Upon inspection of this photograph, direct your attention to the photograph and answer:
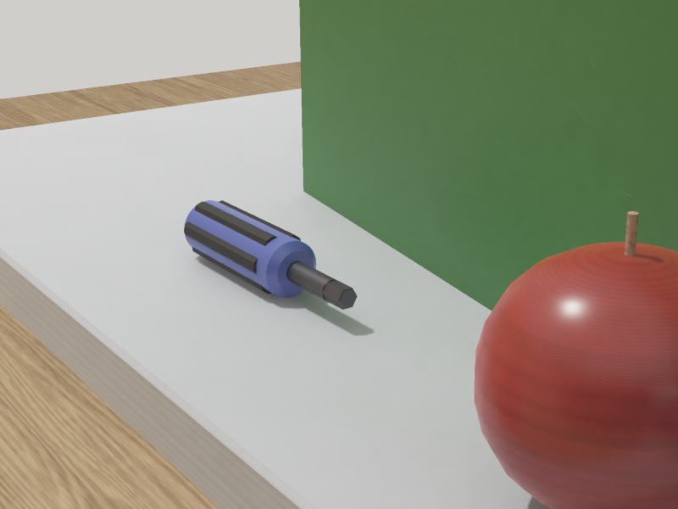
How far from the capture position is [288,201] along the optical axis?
0.564 meters

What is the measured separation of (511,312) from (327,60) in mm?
273

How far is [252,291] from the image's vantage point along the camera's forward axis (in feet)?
1.487

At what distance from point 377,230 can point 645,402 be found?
26.0 centimetres

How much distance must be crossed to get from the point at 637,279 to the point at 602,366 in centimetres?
2.4

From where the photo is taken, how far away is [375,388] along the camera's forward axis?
14.69 inches

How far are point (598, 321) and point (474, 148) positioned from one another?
0.171 m

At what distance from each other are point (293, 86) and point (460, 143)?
4564mm

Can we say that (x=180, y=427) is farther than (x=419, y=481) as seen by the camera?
Yes

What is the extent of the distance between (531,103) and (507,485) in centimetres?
13.2

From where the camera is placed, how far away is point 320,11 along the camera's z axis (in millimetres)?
530

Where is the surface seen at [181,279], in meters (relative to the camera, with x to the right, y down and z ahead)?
(-0.061, 0.010, 0.466)

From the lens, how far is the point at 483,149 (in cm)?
42.1

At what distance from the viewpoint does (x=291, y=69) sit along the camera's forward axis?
208.84 inches

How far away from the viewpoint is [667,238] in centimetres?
33.7

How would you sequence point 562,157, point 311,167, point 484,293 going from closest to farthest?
1. point 562,157
2. point 484,293
3. point 311,167

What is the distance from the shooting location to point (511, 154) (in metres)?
0.404

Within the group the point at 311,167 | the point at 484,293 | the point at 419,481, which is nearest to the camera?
the point at 419,481

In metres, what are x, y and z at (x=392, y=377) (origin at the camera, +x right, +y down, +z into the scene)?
(0.017, 0.039, 0.380)

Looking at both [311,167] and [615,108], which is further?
[311,167]

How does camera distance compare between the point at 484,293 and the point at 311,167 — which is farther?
the point at 311,167

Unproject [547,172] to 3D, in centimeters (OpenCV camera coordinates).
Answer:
(6.7, -2.6, 38.6)

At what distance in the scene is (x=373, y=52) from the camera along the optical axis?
1.602ft
